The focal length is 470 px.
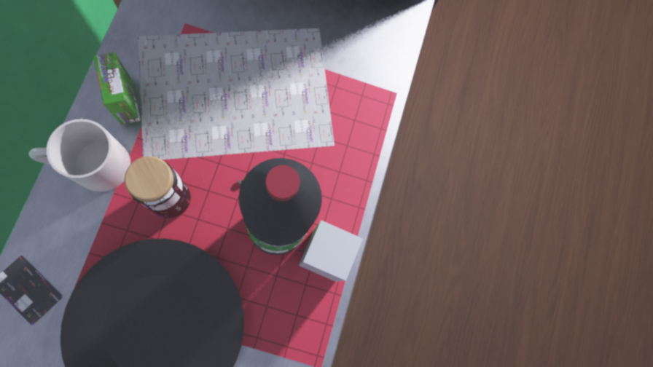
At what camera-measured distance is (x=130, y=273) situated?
671mm

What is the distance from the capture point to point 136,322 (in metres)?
0.66

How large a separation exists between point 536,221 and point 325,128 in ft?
3.35

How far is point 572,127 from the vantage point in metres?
1.59

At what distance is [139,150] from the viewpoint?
0.72 metres

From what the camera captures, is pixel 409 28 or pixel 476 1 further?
pixel 476 1

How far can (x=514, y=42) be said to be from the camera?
163.6cm

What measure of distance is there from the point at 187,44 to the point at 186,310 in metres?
0.42

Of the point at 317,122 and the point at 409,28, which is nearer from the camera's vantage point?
the point at 317,122

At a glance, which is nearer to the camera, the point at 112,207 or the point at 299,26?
the point at 112,207

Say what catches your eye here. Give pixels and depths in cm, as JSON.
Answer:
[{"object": "block", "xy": [331, 252], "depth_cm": 62.4}, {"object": "bottle", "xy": [279, 204], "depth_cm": 43.9}, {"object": "card", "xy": [28, 290], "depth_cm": 65.8}]

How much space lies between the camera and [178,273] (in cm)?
68.1

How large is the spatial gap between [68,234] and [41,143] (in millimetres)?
614

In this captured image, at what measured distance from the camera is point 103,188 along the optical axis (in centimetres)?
68.4

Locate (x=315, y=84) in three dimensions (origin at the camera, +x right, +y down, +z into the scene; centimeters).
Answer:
(-1.9, -16.5, 77.8)

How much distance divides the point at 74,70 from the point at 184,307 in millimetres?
838

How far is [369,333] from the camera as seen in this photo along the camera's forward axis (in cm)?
136.3

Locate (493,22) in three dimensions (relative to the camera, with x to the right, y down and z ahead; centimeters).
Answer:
(58.7, -56.4, 164.4)
